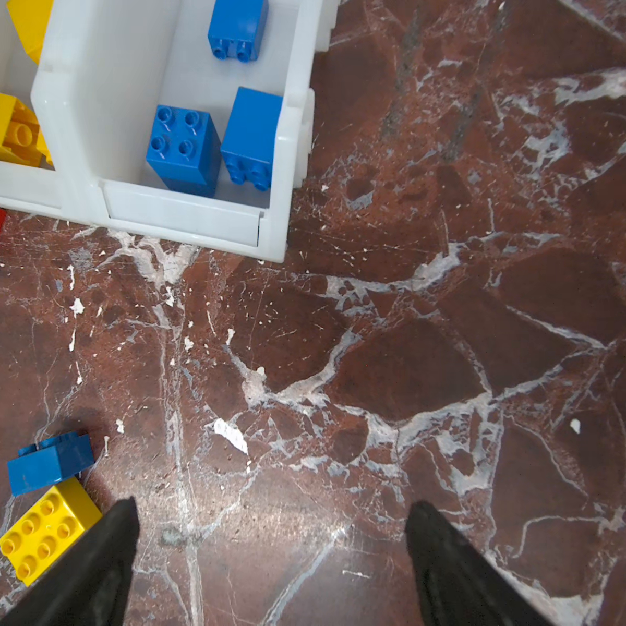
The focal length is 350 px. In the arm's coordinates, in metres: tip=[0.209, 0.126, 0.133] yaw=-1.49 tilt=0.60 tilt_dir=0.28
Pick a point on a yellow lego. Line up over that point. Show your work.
Yellow lego: at (62, 514)
Going straight down, the gripper lands at: (291, 425)
Offset right in the picture ≈ -0.136 m
Offset up in the picture ≈ -0.046 m
Picture right, in the arm's axes = (cos(yaw), sin(yaw)) = (cos(-1.49), sin(-1.49)) = (0.081, -0.997)
Picture up, in the arm's axes = (-sin(yaw), cos(yaw)) = (0.997, 0.081)
Move = offset right × picture right + offset up × picture up = -0.136 × (0.081, -0.997) + (-0.046) × (0.997, 0.081) = (-0.057, 0.132) m
Goal = tip + move = (0.209, 0.126) + (-0.057, 0.132) = (0.152, 0.258) m
Length of the move = √((-0.057)² + 0.132²) = 0.144 m
Lined up before moving (within 0.02 m)? 0.144 ≥ 0.02, so no
